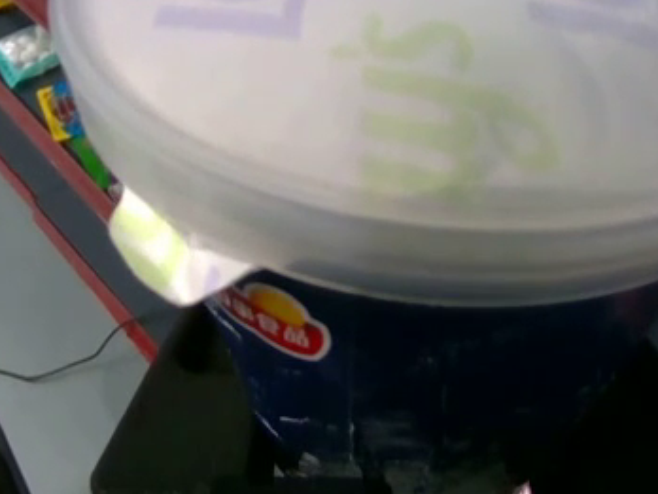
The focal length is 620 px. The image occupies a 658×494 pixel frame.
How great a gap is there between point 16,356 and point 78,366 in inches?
5.50

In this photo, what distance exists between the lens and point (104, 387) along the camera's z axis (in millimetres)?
1282

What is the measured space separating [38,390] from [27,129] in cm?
55.5

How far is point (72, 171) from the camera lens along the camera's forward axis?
0.972m

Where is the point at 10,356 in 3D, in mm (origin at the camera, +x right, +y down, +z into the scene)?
(-664, 228, 1324)

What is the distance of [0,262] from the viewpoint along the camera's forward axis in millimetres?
1435

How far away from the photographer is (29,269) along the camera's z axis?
1.421 m

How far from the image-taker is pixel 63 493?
1.194m

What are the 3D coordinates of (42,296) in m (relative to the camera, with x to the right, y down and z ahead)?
(-0.628, 0.107, 1.385)

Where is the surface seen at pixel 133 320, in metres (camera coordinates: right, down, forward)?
(-0.384, 0.144, 1.242)

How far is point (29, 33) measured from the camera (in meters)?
1.075

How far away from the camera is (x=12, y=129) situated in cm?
152.0

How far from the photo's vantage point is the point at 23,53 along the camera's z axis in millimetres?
1051

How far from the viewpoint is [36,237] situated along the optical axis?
1.458 meters
